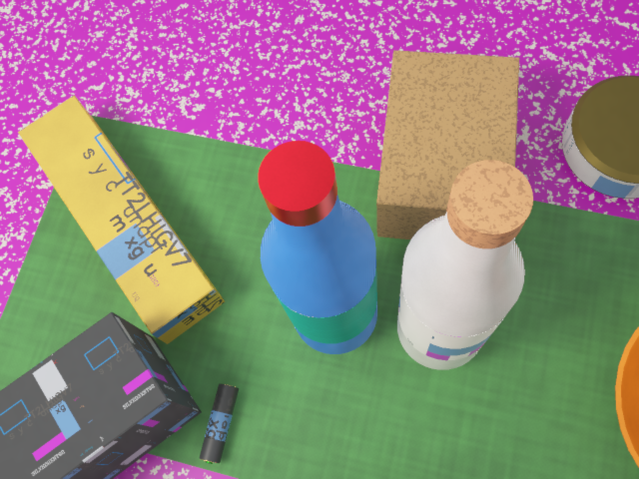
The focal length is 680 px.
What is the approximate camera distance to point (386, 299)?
0.48 meters

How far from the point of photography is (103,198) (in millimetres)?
483

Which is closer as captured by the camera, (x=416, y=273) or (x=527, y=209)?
(x=527, y=209)

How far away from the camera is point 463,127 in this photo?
0.45 m

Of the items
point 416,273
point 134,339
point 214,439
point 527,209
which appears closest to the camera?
point 527,209

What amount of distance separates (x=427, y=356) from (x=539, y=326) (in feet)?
0.30

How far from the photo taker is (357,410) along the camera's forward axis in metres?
0.45

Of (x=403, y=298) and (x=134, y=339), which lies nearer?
(x=403, y=298)

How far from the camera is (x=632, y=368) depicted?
1.396 ft

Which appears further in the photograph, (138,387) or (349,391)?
(349,391)

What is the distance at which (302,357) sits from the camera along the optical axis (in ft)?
1.54

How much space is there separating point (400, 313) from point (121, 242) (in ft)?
0.66

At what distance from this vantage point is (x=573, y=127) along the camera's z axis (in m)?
0.47

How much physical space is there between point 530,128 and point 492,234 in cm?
29.5

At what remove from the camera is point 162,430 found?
43.4 cm

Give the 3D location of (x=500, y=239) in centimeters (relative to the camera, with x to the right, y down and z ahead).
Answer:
(6.8, 0.0, 25.2)

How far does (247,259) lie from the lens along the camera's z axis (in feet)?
1.63

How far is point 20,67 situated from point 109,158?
154 millimetres

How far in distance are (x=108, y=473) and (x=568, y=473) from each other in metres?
0.29

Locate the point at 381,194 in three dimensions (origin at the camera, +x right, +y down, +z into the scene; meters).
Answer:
(0.040, -0.029, 0.435)

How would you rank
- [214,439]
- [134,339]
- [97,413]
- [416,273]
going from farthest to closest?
[214,439] > [134,339] > [97,413] > [416,273]

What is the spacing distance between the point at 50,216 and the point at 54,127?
0.226ft

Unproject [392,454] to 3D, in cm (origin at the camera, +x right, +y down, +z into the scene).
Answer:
(4.8, 14.1, 44.3)
